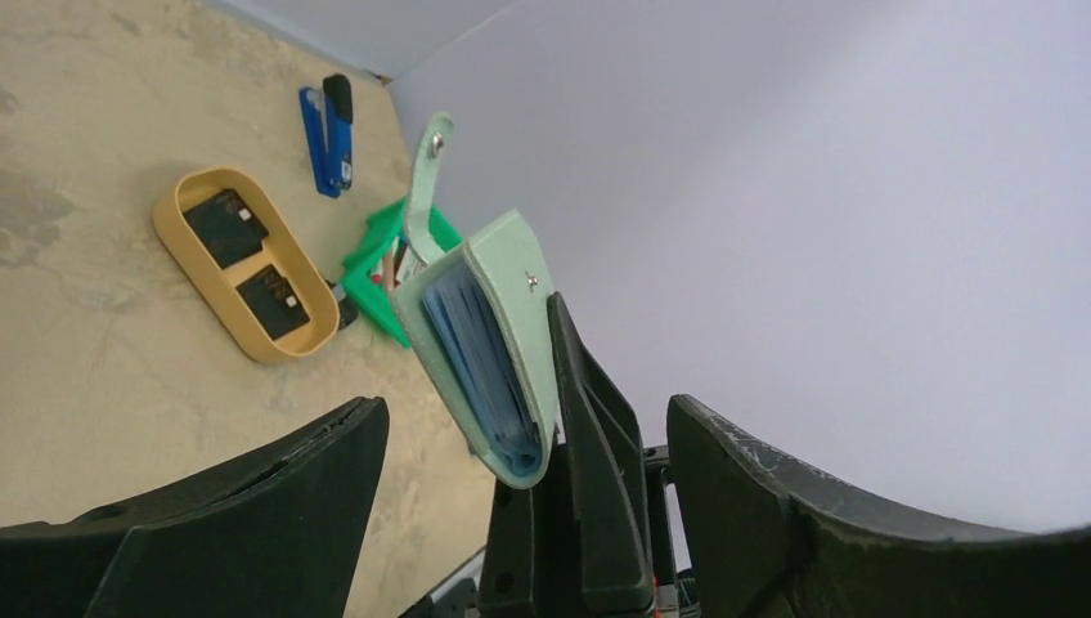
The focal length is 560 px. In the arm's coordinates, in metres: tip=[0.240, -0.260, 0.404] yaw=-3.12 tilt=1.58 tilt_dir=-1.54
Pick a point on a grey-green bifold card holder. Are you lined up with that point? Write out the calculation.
Grey-green bifold card holder: pixel (471, 301)
Spot straight below the gripper: left of the image
Error right in the image ≈ -0.014 m, ignoring height (the point only appears right of the landing spot because of the viewpoint)
Error up in the image ≈ 0.034 m
Image right, in the arm's axes = (cos(yaw), sin(yaw)) = (cos(-3.12), sin(-3.12)) = (-1.000, -0.022)
Image up, in the arm's axes = (-sin(yaw), cos(yaw)) = (0.022, -1.000)
Move = error right × image right + error up × image up = -0.014 × (-1.000, -0.022) + 0.034 × (0.022, -1.000) = (0.015, -0.034) m
Target = tip + move = (0.240, -0.260) + (0.015, -0.034) = (0.255, -0.294) m
Distance to move = √(0.015² + (-0.034)²) = 0.037 m
Lined up (within 0.02 m)? 0.037 ≥ 0.02, so no
